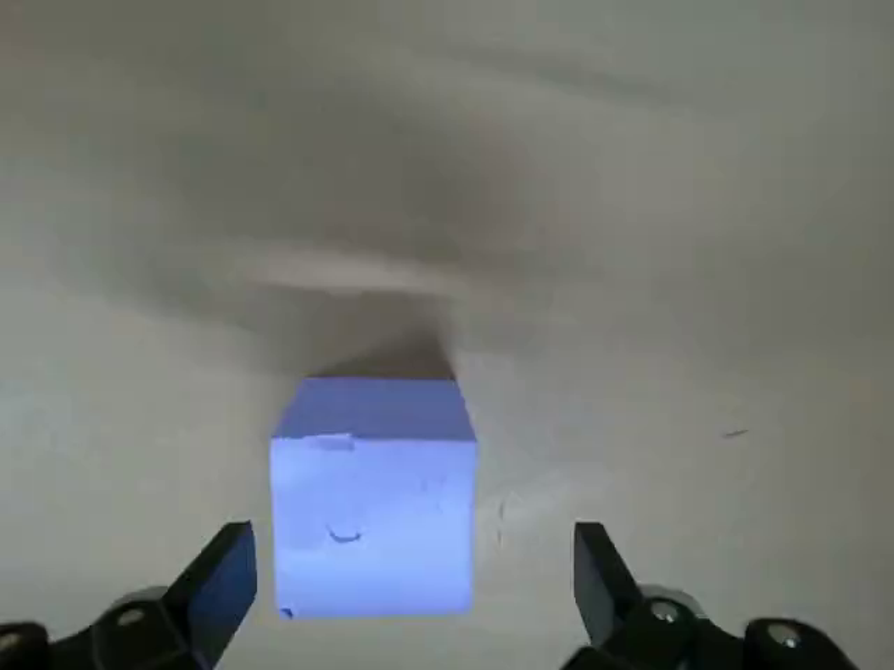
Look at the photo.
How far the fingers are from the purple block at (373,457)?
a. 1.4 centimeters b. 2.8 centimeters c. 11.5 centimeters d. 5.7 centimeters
b
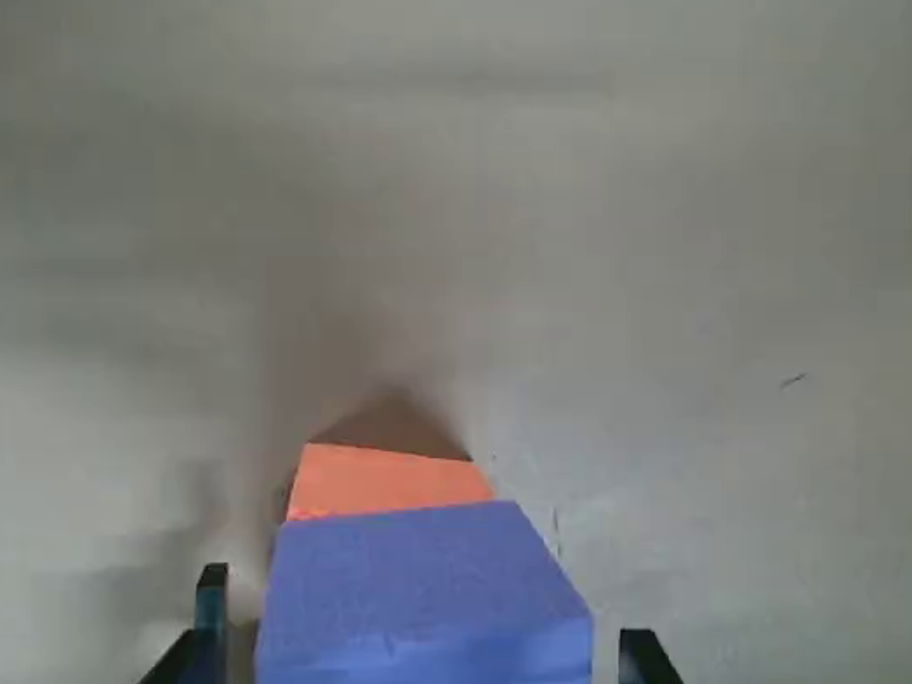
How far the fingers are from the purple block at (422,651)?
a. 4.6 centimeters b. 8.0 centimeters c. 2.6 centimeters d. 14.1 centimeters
a
